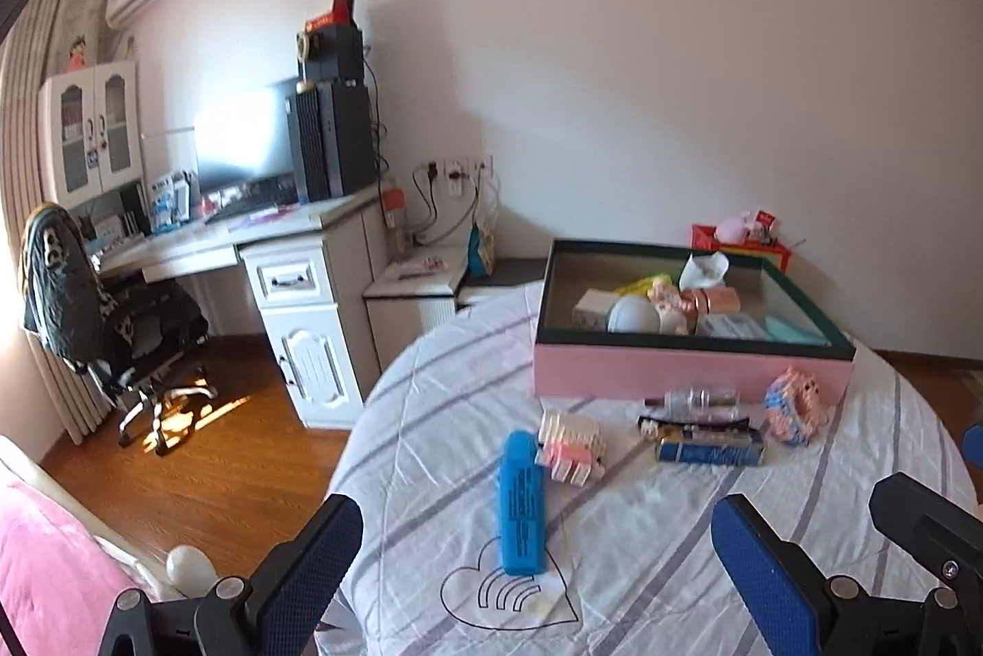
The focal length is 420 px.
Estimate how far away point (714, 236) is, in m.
1.35
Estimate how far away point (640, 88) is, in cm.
116.0
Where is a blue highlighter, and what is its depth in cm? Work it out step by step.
Pixel: (522, 519)
Edges: (499, 503), (543, 503)
Size in pixels = 543 − 499 = 44 px
Real size ≈ 2.5 cm
Depth = focal length × real size / size in pixels = 420 × 2.5 / 44 = 23.9 cm
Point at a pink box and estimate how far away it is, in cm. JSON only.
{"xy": [575, 362], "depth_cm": 31.5}
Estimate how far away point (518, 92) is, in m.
1.19
